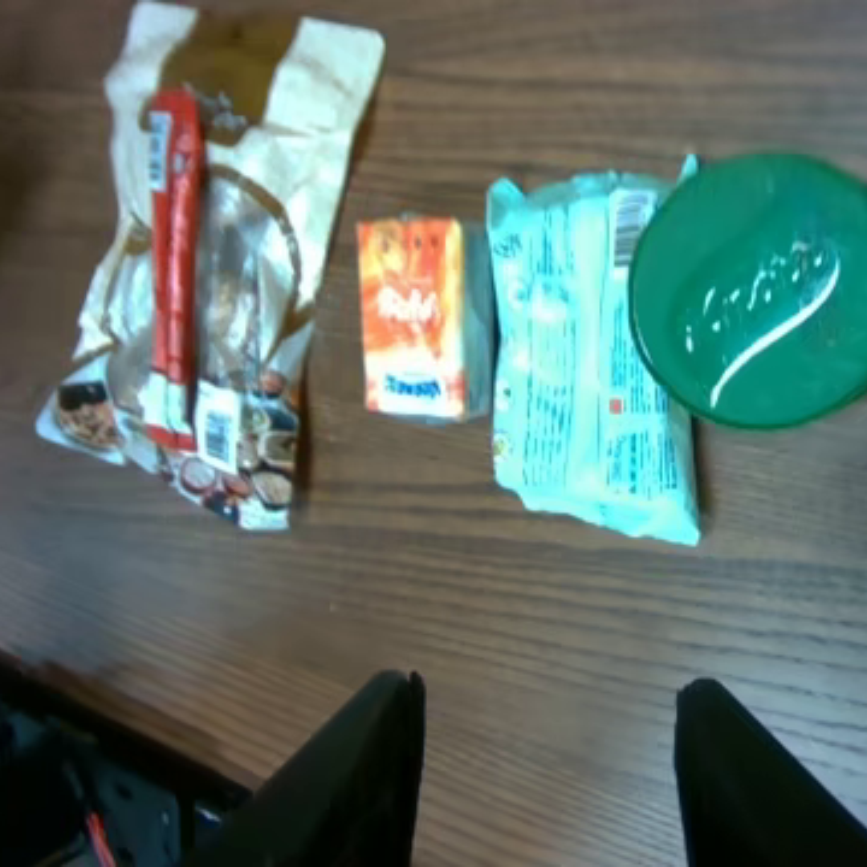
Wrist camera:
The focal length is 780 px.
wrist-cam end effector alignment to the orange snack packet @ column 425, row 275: 0.050 meters to the left, then 0.002 meters up
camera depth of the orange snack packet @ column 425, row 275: 0.295 meters
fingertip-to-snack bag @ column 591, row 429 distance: 0.181 meters
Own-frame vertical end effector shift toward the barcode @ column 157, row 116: up
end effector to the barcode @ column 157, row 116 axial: 0.290 meters
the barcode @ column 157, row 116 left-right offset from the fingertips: 0.174 meters to the left
